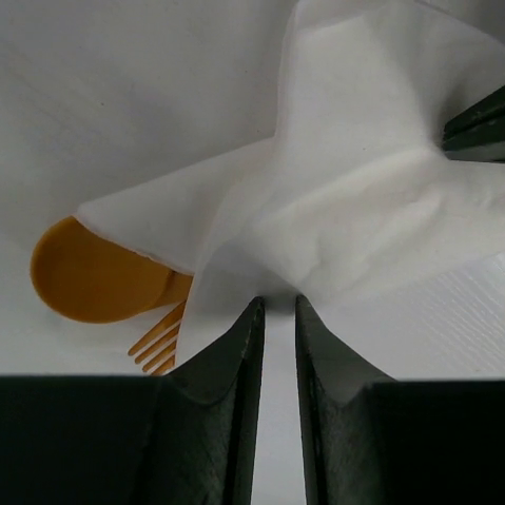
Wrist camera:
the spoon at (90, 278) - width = 4.8 cm
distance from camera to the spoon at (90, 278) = 15.6 cm
